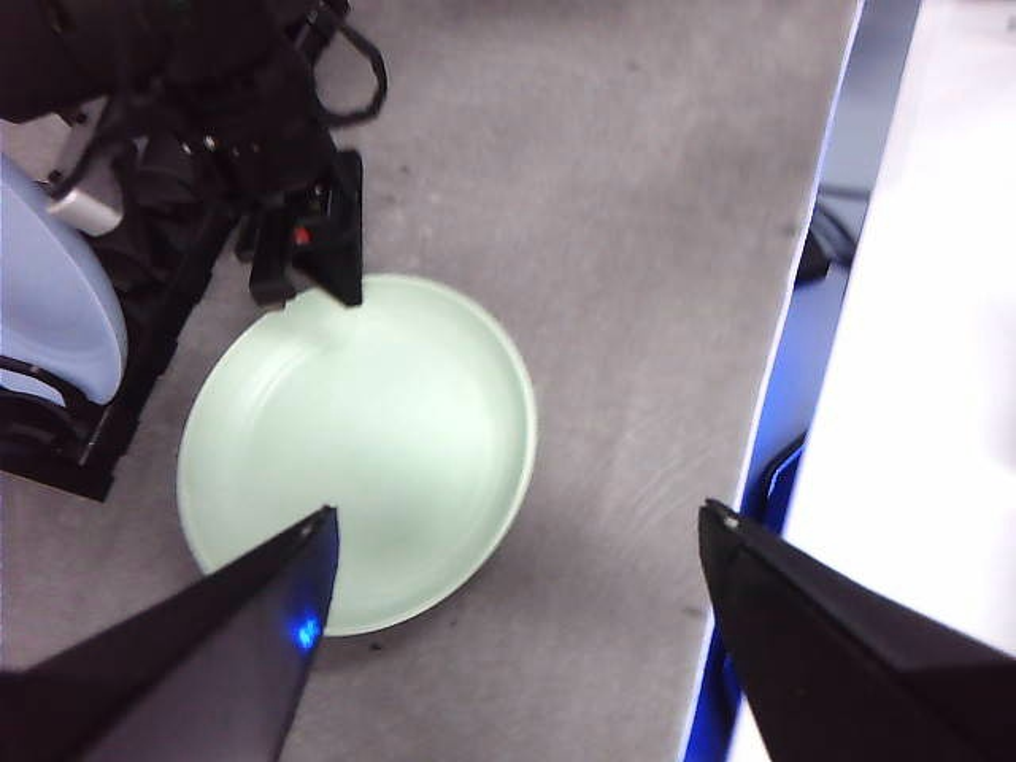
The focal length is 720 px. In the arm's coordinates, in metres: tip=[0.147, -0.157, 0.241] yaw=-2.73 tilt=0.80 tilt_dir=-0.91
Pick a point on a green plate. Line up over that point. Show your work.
Green plate: at (357, 443)
Spot straight below the gripper: (643, 631)
Gap right in the image ≈ -0.152 m
Gap up in the image ≈ 0.104 m
Image right, in the arm's axes = (cos(yaw), sin(yaw)) = (cos(-2.73), sin(-2.73)) = (-0.916, -0.400)
Image up, in the arm's axes = (-sin(yaw), cos(yaw)) = (0.400, -0.916)
Move = gap right × image right + gap up × image up = -0.152 × (-0.916, -0.400) + 0.104 × (0.400, -0.916) = (0.181, -0.034) m
Target = tip + move = (0.147, -0.157) + (0.181, -0.034) = (0.328, -0.191) m
Length of the move = √(0.181² + (-0.034)²) = 0.184 m
Lined up before the move (within 0.02 m)? 0.184 ≥ 0.02, so no
